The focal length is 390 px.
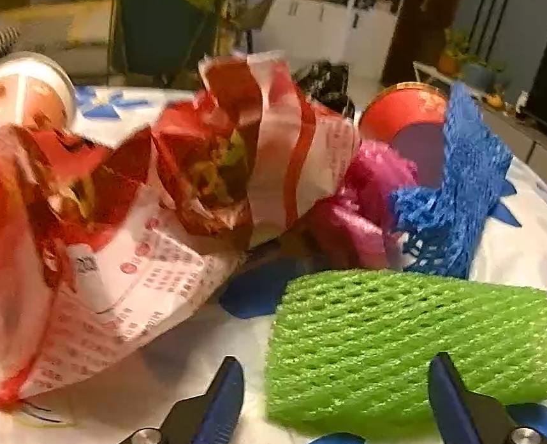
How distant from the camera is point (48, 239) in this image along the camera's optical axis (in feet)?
0.294

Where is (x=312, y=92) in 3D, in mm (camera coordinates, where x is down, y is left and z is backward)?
(-78, -21, -224)

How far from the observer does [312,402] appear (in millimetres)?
111

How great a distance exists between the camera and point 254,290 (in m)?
0.168

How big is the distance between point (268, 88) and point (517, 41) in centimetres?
279.4

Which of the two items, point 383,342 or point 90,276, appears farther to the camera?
point 383,342

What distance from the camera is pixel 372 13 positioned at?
3.873 m

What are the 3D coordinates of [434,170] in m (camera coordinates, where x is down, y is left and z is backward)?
(-0.030, -0.088, -0.202)

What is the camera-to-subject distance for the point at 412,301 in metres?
0.127

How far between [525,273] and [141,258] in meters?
0.194

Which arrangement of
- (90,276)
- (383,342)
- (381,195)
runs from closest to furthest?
(90,276), (383,342), (381,195)

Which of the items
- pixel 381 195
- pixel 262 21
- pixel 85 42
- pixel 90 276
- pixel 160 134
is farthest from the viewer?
pixel 262 21

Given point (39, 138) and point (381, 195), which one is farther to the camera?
point (381, 195)

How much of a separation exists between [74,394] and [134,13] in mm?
531

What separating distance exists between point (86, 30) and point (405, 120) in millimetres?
1893

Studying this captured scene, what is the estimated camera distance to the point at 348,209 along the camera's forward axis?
17.3 cm

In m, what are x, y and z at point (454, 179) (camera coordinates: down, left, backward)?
(-0.024, -0.093, -0.186)

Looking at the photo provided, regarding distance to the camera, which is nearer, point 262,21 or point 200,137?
point 200,137

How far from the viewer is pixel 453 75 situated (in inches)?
94.42

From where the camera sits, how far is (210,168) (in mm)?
144

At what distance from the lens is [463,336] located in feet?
0.382

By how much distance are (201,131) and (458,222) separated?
4.95 inches

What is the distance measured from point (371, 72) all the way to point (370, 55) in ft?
0.656
